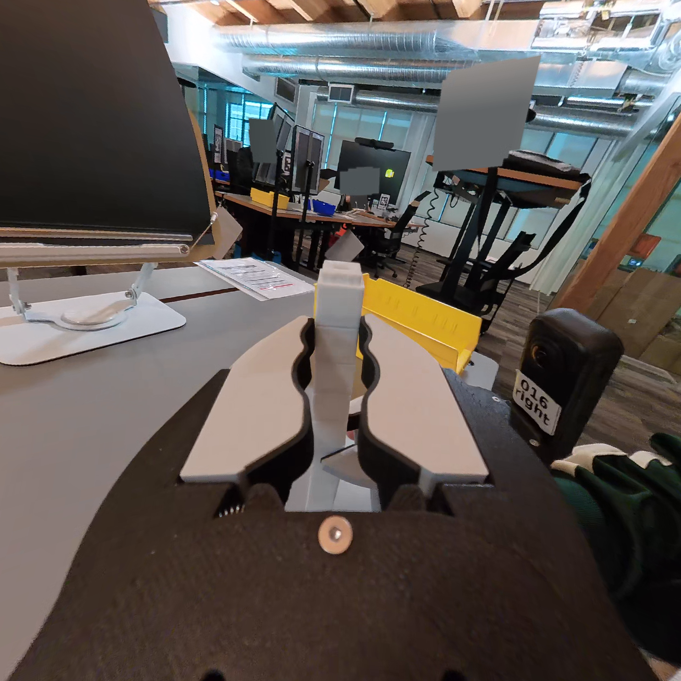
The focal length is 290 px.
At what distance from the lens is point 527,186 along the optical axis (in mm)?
1426

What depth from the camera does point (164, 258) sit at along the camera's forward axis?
40.4cm

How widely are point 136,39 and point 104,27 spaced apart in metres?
0.037

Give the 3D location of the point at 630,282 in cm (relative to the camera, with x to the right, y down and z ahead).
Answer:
(328.5, -66.2, 324.0)

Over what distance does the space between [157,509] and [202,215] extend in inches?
18.71

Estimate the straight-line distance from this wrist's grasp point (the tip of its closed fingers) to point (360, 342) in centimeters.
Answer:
2.7

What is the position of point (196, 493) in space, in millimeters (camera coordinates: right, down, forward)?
(-30, 32, 60)

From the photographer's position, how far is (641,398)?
2.478m

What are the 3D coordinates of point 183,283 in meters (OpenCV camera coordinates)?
(-0.355, -0.128, 0.648)

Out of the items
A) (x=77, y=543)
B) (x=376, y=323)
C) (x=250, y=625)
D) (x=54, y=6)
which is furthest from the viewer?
(x=54, y=6)

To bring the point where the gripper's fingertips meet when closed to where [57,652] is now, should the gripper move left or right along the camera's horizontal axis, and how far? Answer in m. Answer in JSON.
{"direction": "left", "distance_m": 0.039}

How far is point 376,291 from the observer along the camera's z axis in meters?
0.689

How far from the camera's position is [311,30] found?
445.7 cm

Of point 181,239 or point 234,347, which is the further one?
point 234,347

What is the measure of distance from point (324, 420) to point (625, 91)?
5.770 metres

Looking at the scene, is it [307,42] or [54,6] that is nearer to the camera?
[54,6]

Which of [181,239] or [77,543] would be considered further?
[181,239]

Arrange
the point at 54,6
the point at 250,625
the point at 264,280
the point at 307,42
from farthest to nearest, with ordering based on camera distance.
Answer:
the point at 307,42, the point at 264,280, the point at 54,6, the point at 250,625

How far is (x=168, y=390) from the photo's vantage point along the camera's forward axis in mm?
359

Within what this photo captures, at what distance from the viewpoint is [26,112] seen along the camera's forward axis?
0.291 m

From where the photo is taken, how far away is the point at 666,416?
7.466ft

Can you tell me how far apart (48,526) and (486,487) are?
31.4 cm

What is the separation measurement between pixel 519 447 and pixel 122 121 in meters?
0.518

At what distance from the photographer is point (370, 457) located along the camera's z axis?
72 millimetres

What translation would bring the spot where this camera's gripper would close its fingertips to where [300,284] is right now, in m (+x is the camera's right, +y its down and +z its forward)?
(-0.112, -0.151, 0.679)

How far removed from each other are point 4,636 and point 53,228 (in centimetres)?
34.6

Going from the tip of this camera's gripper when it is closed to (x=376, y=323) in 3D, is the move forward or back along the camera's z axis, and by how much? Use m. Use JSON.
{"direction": "back", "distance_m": 0.026}
